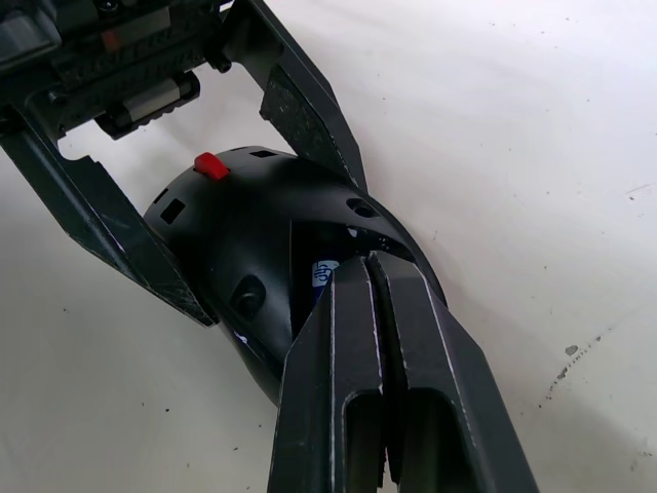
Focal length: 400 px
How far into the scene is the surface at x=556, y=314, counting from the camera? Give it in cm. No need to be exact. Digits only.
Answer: 12
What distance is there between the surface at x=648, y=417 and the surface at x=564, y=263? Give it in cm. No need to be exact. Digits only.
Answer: 5
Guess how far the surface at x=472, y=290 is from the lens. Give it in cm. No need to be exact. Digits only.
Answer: 13
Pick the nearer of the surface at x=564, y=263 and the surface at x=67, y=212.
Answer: surface at x=67, y=212
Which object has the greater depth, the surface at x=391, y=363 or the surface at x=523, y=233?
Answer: surface at x=523, y=233
